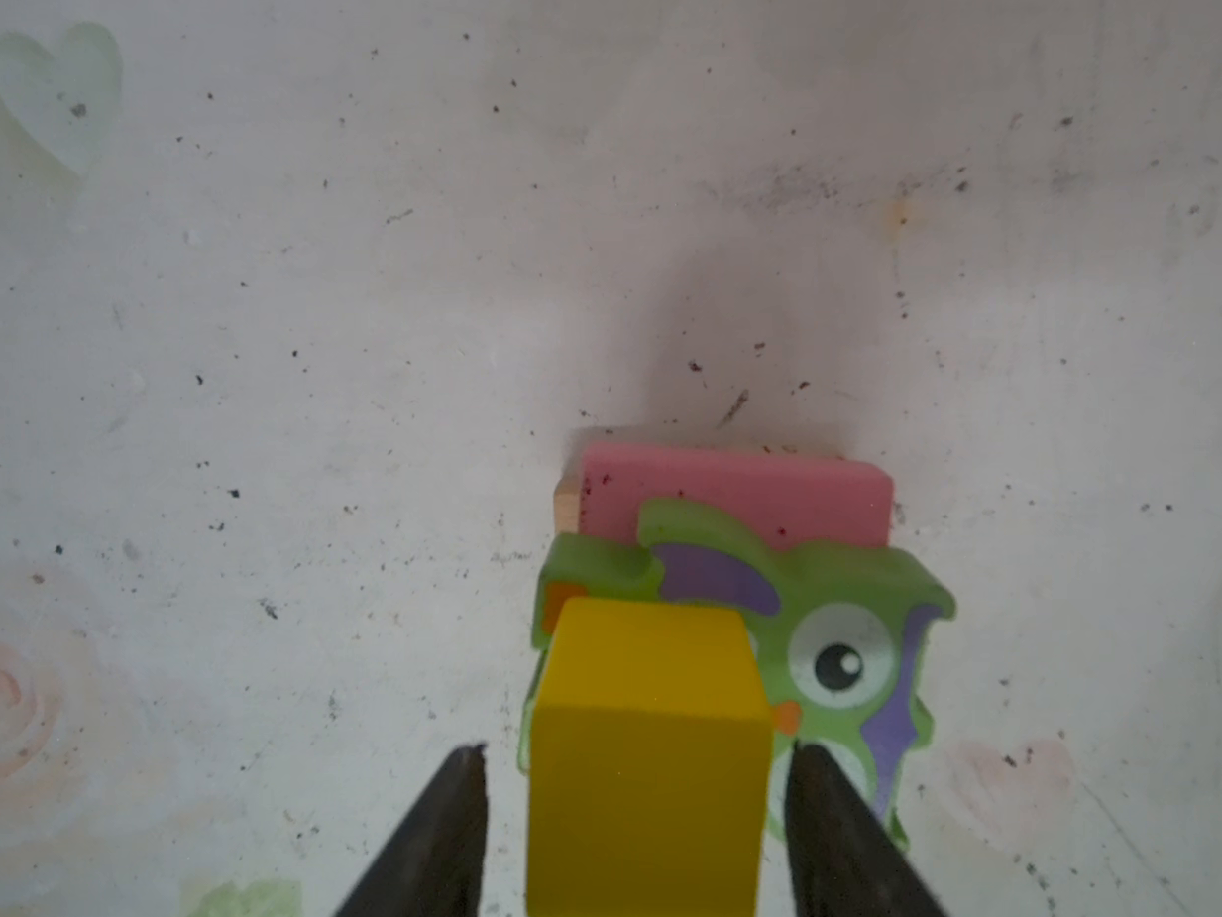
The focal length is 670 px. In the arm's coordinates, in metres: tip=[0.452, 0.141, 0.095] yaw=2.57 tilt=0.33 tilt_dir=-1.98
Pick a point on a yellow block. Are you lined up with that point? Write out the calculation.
Yellow block: pixel (647, 762)
Going straight down, the gripper lands at: (629, 785)
Offset right in the image ≈ 0.003 m
Offset up in the image ≈ 0.012 m
Image right, in the arm's axes = (cos(yaw), sin(yaw)) = (cos(2.57), sin(2.57)) = (-0.841, 0.541)
Image up, in the arm's axes = (-sin(yaw), cos(yaw)) = (-0.541, -0.841)
Move = offset right × image right + offset up × image up = 0.003 × (-0.841, 0.541) + 0.012 × (-0.541, -0.841) = (-0.009, -0.008) m
New position = tip + move = (0.452, 0.141) + (-0.009, -0.008) = (0.443, 0.133) m
Length of the move = √((-0.009)² + (-0.008)²) = 0.012 m
Lined up (within 0.02 m)? 0.012 < 0.02, so yes
